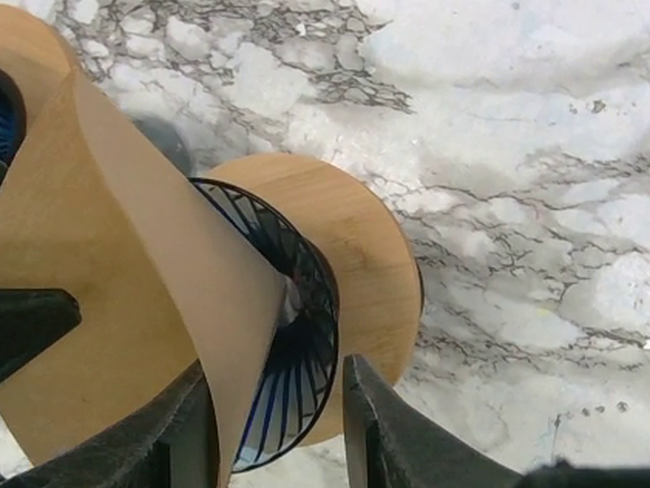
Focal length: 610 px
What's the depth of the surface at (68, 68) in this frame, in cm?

Approximately 27.8 cm.

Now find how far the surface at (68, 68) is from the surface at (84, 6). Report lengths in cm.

Approximately 20.6 cm.

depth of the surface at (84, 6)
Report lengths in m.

Approximately 0.451 m.

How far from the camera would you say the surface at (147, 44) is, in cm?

Approximately 43.4 cm.

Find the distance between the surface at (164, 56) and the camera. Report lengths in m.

Approximately 0.429 m.

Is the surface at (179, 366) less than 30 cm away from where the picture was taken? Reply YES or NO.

YES.

